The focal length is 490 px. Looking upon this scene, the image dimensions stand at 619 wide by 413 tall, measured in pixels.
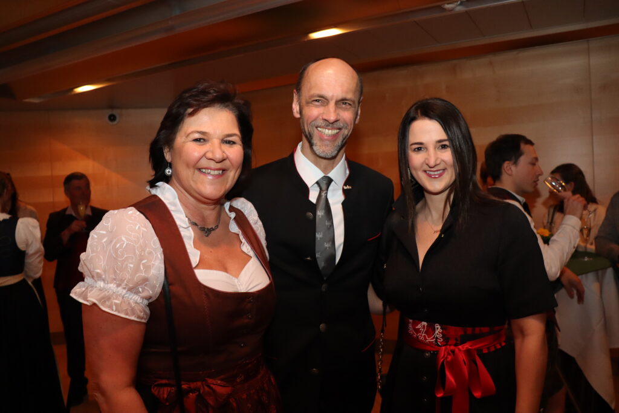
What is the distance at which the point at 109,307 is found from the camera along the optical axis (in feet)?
4.72

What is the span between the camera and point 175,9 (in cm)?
393

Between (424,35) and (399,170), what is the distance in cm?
298

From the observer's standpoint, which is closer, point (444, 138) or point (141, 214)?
point (141, 214)

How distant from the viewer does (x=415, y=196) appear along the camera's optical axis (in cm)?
221

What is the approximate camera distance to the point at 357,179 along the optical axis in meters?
2.32

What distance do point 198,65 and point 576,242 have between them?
13.8ft

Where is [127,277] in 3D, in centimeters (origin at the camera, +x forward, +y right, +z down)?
(147, -55, 21)

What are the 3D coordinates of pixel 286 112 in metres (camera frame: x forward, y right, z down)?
(6.75, -0.32, -1.30)

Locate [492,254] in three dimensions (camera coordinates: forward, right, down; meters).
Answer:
(1.82, 0.69, 0.18)

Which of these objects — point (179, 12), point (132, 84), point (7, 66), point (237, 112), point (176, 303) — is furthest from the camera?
point (132, 84)

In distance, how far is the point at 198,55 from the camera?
5039 millimetres

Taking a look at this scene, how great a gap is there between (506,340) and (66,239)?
4.05m

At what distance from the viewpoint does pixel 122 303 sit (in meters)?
1.45

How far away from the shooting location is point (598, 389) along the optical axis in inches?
135

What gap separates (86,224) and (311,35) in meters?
2.81

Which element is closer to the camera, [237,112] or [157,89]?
[237,112]

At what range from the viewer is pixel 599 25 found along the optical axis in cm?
440

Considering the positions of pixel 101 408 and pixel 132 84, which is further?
pixel 132 84

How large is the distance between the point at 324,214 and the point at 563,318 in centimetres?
241

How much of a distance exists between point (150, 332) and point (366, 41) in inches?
155

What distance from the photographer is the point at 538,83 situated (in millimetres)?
5055

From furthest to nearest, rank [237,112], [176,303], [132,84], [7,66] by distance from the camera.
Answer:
[132,84], [7,66], [237,112], [176,303]
